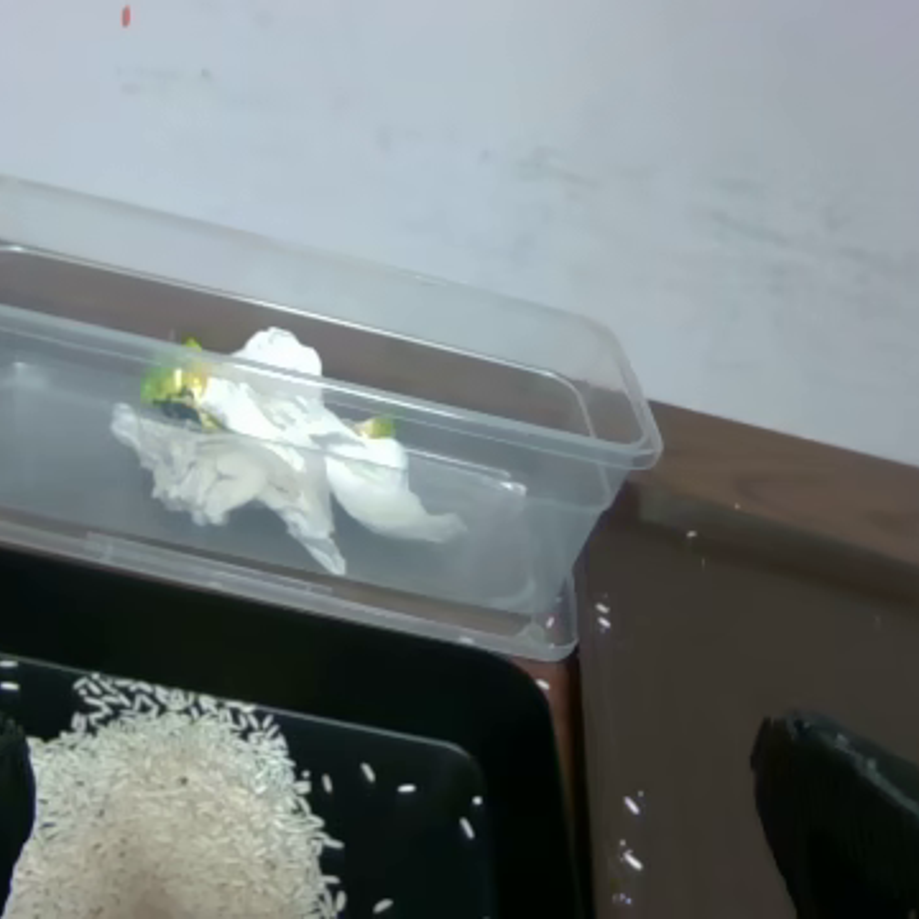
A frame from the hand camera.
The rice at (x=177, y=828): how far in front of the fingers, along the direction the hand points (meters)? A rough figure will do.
0.10 m
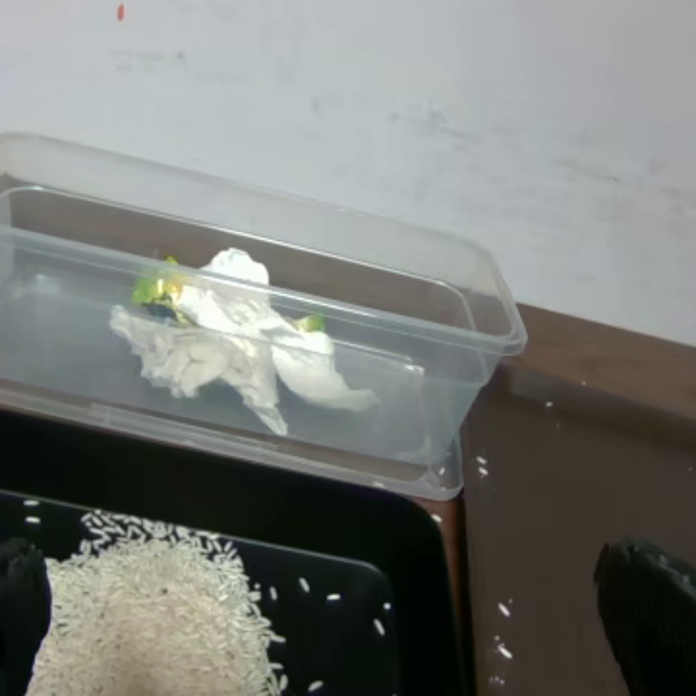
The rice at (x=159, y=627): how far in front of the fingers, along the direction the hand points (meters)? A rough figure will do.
0.10 m
